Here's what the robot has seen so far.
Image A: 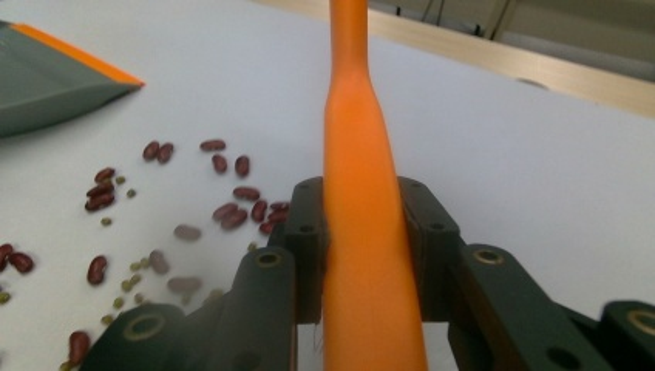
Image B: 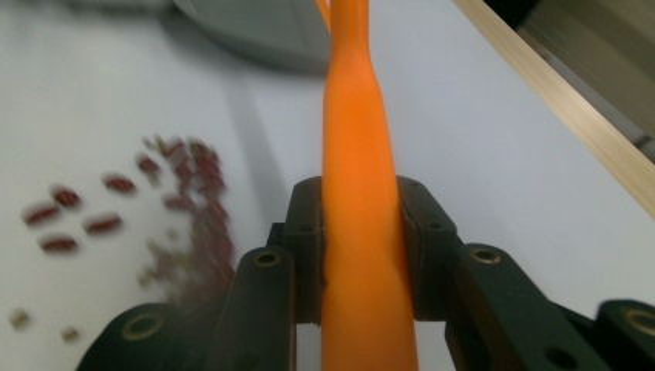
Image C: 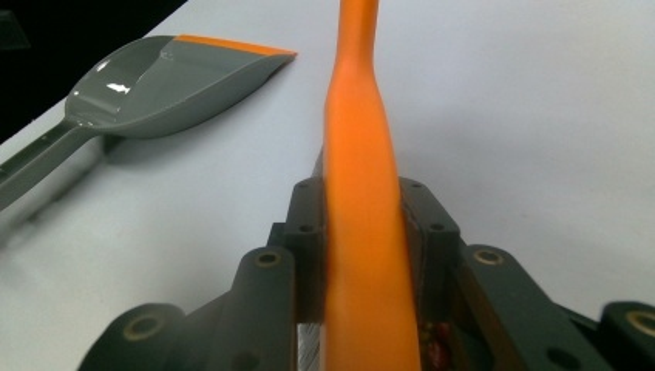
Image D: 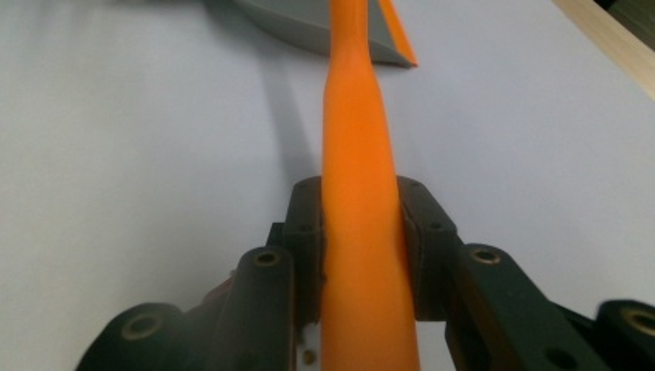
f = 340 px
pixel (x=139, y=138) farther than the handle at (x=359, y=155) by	9.2 centimeters.
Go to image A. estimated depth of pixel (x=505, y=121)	25.5 centimeters.
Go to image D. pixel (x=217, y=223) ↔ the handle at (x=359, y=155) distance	9.5 centimeters.
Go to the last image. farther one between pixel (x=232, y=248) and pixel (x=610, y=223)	Pixel (x=610, y=223).
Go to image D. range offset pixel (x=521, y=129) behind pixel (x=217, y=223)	6.0 centimeters.
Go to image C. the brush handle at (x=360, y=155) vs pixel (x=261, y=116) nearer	The brush handle at (x=360, y=155).
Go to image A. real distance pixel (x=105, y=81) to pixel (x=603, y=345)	32.3 centimeters.
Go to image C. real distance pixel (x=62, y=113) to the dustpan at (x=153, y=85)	12.0 centimeters.
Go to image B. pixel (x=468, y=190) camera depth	22.9 centimeters.
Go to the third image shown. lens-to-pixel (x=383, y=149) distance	9.5 centimeters.
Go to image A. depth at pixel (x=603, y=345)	5.5 centimeters.
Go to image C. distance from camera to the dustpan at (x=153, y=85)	32.1 centimeters.
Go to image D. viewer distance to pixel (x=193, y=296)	14.0 centimeters.
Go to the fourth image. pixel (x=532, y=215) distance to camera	18.1 centimeters.
